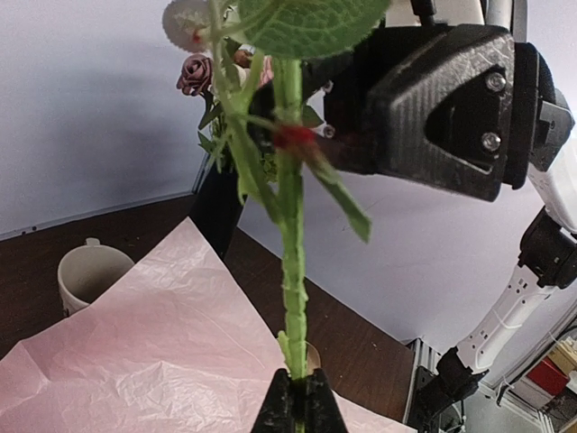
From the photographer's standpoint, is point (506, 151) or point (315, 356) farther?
point (315, 356)

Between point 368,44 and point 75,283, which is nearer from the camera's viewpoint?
point 368,44

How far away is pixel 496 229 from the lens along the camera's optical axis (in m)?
0.566

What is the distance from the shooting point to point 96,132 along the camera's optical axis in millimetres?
458

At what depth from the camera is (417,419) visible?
441 millimetres

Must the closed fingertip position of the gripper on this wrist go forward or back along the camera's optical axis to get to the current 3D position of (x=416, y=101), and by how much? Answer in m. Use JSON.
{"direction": "back", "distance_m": 0.034}

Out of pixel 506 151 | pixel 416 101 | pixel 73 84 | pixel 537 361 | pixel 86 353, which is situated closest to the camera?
pixel 416 101

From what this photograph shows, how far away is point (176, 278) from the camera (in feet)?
0.928

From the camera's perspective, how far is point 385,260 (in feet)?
2.264

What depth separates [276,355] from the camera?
40.4 centimetres

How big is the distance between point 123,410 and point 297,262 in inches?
13.70

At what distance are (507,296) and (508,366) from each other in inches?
16.32

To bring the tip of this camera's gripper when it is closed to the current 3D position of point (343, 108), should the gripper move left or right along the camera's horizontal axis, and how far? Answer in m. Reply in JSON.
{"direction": "right", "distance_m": 0.019}

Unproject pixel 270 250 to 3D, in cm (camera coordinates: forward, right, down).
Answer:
(79.1, -6.6, 6.6)

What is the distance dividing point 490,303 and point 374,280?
298mm

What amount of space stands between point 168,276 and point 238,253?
15.42 inches

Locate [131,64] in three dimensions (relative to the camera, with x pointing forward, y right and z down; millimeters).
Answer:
(439, -297, -289)

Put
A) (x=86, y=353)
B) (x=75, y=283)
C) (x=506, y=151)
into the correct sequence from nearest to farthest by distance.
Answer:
1. (x=506, y=151)
2. (x=86, y=353)
3. (x=75, y=283)

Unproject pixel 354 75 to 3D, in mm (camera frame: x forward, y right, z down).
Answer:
(111, 24, -61)

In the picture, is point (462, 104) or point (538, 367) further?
point (538, 367)

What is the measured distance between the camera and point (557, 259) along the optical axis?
0.300m

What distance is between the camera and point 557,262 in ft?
0.984

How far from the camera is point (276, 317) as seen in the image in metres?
0.549

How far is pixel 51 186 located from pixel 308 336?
55.6 centimetres

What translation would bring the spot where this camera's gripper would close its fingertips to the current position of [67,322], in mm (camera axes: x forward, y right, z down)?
(132, -222, 41)

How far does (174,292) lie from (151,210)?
430mm

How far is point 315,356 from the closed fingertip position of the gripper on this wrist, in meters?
0.437
